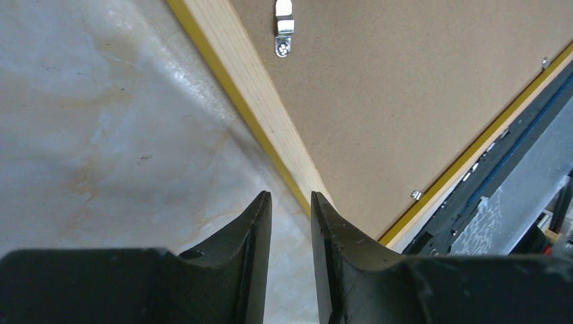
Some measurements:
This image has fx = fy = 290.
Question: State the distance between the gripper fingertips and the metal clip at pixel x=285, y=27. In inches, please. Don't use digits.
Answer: three inches

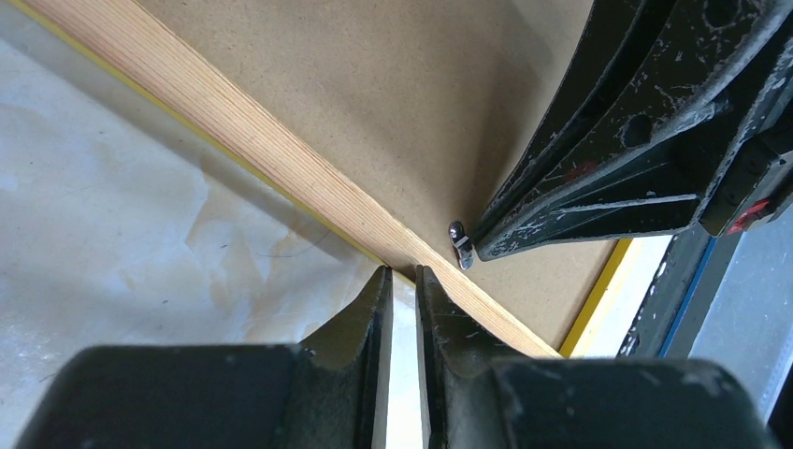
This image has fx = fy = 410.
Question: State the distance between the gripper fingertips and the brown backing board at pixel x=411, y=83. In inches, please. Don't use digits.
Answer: three inches

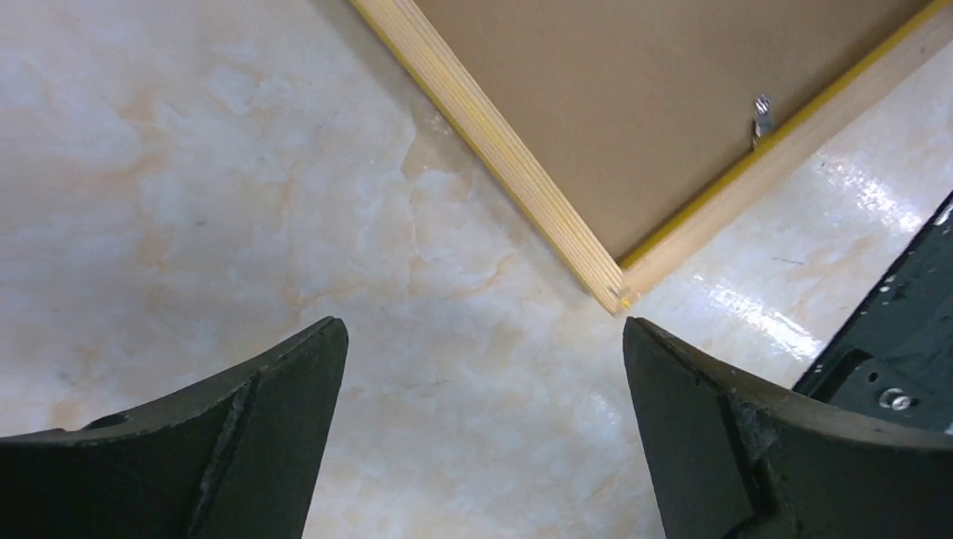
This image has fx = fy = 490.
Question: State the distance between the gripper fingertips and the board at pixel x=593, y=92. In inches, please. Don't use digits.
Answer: four inches

